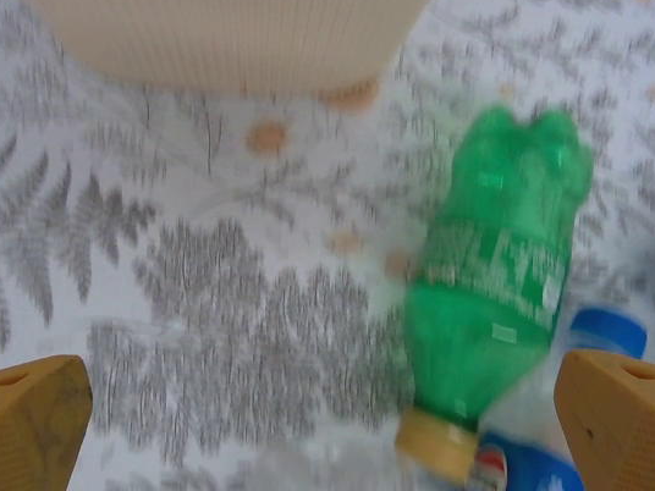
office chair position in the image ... Not visible.
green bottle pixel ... (x=495, y=272)
